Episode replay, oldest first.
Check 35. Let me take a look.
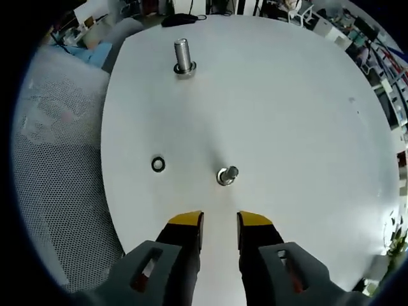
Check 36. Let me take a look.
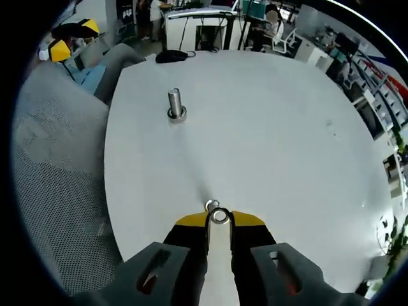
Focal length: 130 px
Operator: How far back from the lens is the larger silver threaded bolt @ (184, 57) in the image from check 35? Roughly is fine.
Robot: 15 cm.
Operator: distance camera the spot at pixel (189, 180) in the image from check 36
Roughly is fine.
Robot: I'd estimate 20 cm.
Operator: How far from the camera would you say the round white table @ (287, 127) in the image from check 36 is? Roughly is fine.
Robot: 27 cm, roughly.
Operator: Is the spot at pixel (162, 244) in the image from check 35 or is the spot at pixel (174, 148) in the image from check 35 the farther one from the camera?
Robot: That's the spot at pixel (174, 148) in the image from check 35.
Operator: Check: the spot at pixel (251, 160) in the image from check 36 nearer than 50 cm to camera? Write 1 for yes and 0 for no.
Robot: 1
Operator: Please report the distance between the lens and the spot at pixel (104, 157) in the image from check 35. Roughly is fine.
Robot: Looks like 16 cm.
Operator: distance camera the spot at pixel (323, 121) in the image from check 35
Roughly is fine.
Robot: Somewhere near 18 cm.
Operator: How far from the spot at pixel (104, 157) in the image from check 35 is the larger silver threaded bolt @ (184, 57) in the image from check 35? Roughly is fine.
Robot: It's about 19 cm.
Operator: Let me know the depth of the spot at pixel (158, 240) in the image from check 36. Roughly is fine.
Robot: 15 cm or so.
